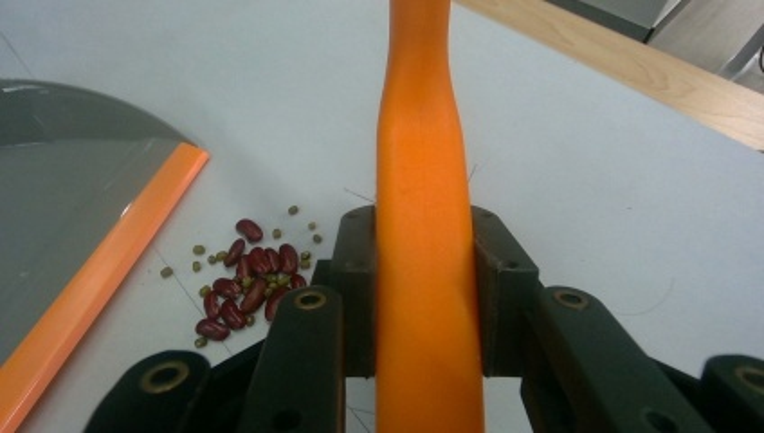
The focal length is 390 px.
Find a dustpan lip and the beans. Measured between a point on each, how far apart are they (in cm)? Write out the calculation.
Dustpan lip: pixel (100, 271), depth ≈ 18.3 cm
Beans: pixel (247, 284), depth ≈ 18.3 cm
Gap across the image ≈ 7.1 cm
Depth gap = 18.3 − 18.3 = 0.0 cm
Straight-line distance = √(gap across the image² + depth gap²) = √(7.1² + 0.0²) = 7.1 cm
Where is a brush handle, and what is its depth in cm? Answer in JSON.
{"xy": [424, 226], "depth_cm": 9.0}
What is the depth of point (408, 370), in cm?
7.7
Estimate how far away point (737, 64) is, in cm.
133.4
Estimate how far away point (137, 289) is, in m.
0.187
